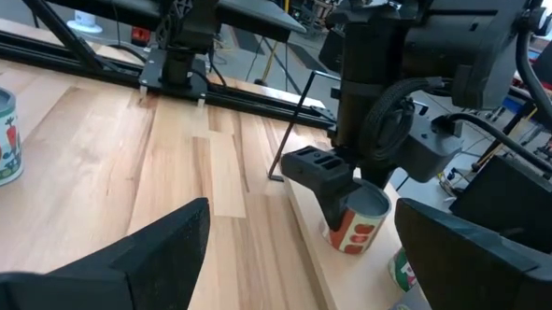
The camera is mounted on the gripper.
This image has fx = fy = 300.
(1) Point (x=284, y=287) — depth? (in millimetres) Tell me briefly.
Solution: About 328mm.
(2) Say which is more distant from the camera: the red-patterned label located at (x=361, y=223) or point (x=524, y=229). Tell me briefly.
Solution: I'd go with point (x=524, y=229).
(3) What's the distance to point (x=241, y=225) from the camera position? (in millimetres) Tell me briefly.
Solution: 383mm.
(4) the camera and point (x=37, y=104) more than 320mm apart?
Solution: yes
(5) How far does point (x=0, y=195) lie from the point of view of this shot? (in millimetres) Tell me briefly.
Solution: 305mm from the camera.
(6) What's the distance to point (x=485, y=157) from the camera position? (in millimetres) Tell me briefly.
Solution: Its depth is about 2578mm.
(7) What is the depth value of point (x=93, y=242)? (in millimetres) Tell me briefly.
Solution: About 297mm.
